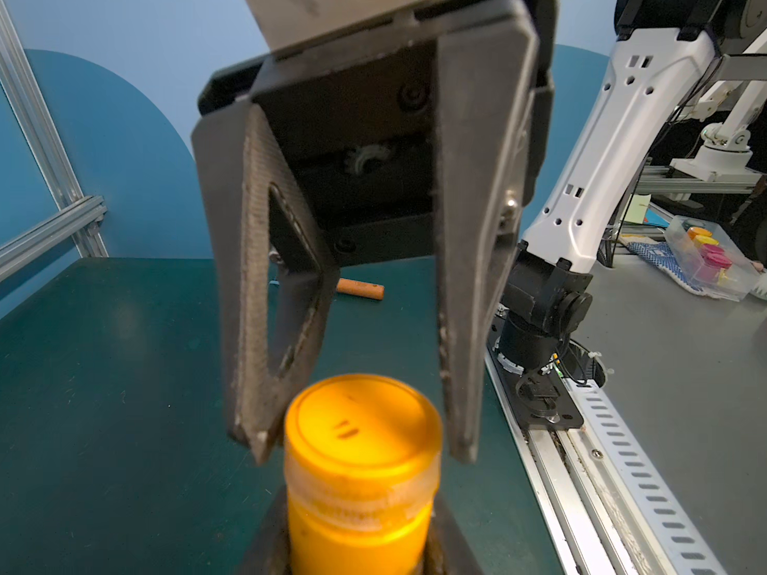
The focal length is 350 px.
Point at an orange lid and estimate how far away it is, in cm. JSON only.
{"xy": [364, 426], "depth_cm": 7.0}
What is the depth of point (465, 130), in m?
0.069
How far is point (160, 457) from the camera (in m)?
0.347
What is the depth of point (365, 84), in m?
0.084
